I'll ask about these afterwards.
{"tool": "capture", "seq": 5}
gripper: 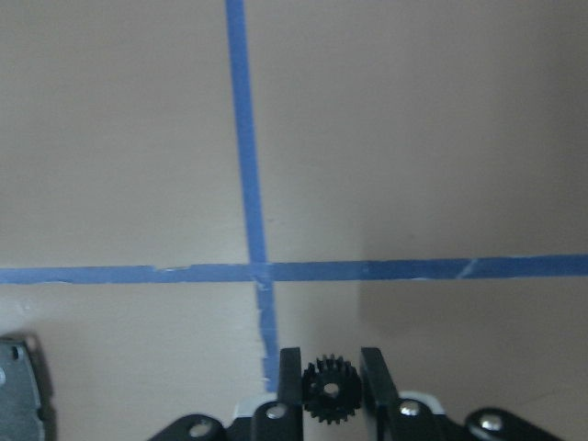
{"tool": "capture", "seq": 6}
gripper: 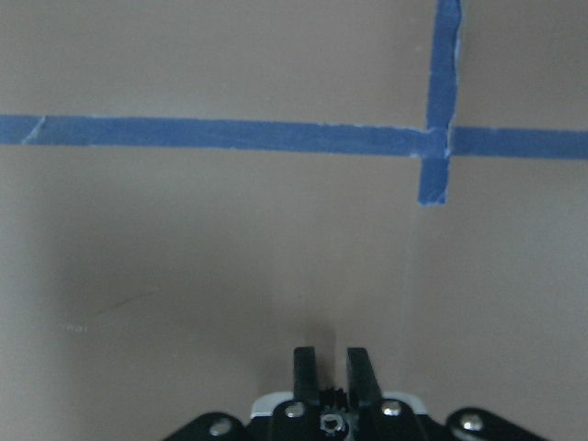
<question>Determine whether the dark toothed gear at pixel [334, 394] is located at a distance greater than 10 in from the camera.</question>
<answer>no</answer>
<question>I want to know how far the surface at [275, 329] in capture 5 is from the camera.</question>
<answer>9.0 in</answer>
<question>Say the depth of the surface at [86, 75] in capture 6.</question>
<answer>5.7 in</answer>
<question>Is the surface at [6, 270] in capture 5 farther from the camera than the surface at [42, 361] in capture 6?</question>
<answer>yes</answer>
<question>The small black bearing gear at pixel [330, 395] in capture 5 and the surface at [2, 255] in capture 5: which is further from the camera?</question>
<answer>the surface at [2, 255] in capture 5</answer>
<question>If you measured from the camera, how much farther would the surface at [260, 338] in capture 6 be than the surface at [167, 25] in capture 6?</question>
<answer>0.8 in</answer>
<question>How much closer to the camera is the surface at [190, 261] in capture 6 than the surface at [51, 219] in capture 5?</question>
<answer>3.9 in</answer>
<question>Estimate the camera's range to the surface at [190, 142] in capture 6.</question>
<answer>5.8 in</answer>
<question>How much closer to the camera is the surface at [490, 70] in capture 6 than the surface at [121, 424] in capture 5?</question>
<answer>4.4 in</answer>
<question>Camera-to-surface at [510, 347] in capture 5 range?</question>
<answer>7.9 in</answer>
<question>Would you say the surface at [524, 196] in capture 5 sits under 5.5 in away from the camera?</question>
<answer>no</answer>
